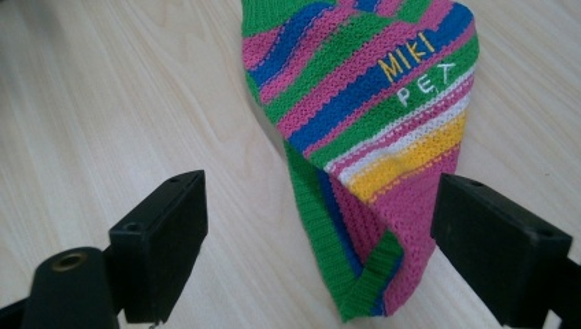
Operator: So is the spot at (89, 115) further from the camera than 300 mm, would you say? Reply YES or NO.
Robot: NO
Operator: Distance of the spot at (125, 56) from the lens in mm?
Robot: ~231 mm
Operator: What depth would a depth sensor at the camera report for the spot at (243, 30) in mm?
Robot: ~199 mm
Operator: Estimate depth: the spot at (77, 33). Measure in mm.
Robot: ~242 mm
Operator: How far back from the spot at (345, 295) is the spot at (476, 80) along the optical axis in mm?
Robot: ~33 mm
